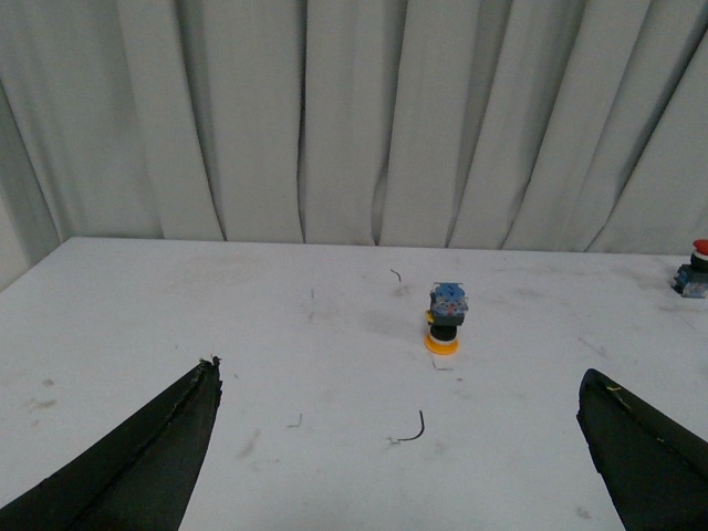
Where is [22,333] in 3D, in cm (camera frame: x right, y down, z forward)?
(-37.9, 7.0, 49.9)

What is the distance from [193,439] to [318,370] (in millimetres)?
385

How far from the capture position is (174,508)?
82mm

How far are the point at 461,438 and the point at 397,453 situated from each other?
61 millimetres

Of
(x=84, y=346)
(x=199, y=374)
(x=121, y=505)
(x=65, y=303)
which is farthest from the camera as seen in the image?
(x=65, y=303)

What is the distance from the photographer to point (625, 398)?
3.41 inches

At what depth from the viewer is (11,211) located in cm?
58.0

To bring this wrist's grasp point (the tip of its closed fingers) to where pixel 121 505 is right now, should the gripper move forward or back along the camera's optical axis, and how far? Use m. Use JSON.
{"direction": "back", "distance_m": 0.036}

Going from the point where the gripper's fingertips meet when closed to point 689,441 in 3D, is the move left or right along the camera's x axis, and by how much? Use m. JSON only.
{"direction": "right", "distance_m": 0.049}

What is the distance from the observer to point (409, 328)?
530 millimetres

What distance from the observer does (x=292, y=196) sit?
64.3cm

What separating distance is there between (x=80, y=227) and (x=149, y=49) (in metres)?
0.314

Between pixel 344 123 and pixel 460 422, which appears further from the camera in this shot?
pixel 344 123

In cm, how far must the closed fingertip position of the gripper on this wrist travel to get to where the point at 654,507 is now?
5.4

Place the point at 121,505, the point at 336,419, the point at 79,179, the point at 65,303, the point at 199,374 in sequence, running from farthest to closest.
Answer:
the point at 79,179 > the point at 65,303 > the point at 336,419 > the point at 199,374 > the point at 121,505

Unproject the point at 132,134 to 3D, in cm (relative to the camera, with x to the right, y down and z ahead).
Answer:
(-30.1, -18.6, 59.3)

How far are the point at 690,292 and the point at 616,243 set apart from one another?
0.126 metres

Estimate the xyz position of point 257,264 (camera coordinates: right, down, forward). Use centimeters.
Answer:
(-14.1, -1.0, 63.9)

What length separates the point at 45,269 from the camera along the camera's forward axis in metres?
0.612

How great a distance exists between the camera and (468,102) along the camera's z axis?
0.560 meters

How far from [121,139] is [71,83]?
0.083 meters

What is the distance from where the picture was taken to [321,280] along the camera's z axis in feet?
2.005

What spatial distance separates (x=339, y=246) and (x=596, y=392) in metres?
0.613

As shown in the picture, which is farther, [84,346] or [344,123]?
[344,123]

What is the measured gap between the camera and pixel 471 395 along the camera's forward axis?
440mm

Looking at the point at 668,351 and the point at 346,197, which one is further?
the point at 346,197

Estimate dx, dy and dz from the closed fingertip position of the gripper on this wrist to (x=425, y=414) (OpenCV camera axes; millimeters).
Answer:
(58, 114, 316)
